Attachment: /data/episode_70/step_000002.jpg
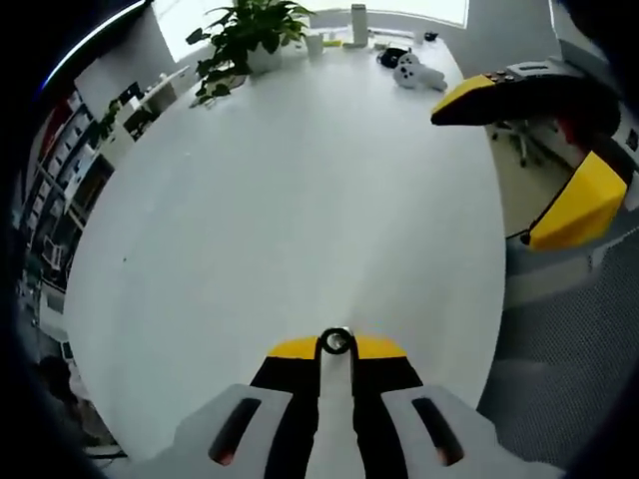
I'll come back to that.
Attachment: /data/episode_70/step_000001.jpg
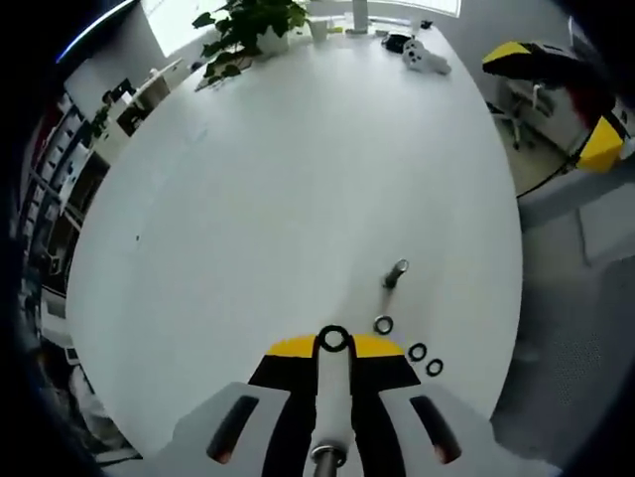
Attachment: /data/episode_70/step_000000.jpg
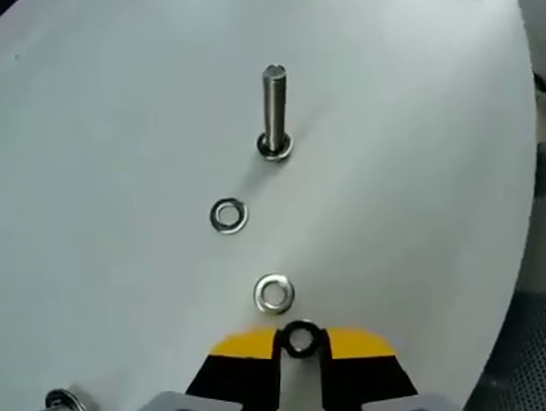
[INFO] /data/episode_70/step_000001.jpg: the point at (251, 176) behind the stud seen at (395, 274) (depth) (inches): 4.1
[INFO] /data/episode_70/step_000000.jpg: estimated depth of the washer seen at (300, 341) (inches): 4.9
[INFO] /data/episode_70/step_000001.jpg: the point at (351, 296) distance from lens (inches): 7.9
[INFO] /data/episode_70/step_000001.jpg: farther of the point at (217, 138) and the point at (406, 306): point at (217, 138)
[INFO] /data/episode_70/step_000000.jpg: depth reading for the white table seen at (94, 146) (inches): 6.5
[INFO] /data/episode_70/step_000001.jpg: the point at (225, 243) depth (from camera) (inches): 9.3
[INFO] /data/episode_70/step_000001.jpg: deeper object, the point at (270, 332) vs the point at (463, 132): point at (463, 132)
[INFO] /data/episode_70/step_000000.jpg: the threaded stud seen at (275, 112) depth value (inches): 4.7
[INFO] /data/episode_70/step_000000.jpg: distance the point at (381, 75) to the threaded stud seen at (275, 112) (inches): 4.6
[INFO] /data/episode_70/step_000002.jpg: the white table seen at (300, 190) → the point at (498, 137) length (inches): 78.9
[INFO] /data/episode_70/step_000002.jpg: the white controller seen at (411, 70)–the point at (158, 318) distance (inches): 26.1
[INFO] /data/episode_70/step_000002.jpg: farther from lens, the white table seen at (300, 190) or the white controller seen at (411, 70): white controller
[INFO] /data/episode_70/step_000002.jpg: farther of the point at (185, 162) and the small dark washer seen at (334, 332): point at (185, 162)
